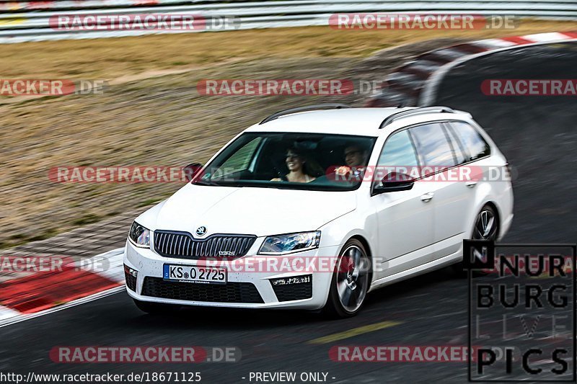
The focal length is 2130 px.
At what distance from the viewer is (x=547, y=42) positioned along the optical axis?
43812mm

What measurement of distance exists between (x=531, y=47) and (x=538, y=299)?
1020 inches

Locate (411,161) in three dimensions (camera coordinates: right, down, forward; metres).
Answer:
(1.07, -0.26, 18.56)

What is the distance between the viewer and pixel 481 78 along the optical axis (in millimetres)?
37062

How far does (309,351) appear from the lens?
14828 mm

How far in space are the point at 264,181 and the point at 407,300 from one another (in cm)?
157

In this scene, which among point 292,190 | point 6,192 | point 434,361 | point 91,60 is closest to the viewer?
point 434,361

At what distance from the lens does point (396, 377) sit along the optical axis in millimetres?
13523

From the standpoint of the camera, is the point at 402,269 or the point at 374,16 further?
the point at 374,16

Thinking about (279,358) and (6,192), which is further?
(6,192)

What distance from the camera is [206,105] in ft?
121

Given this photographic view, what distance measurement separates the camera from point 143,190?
2816 centimetres

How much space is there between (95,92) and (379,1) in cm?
1129

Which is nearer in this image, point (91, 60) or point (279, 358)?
point (279, 358)

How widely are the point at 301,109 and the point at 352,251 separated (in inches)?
174

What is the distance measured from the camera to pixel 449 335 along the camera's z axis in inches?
608

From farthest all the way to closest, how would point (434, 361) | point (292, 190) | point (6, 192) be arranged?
1. point (6, 192)
2. point (292, 190)
3. point (434, 361)

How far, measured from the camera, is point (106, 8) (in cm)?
4706

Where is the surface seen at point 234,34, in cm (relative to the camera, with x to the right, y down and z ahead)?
(-123, -360, 4881)

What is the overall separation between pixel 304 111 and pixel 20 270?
3313 mm

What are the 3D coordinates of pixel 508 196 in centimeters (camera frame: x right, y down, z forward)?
(218, 4, 2105)

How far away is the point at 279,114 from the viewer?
20.5 metres

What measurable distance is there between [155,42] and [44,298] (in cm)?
2848
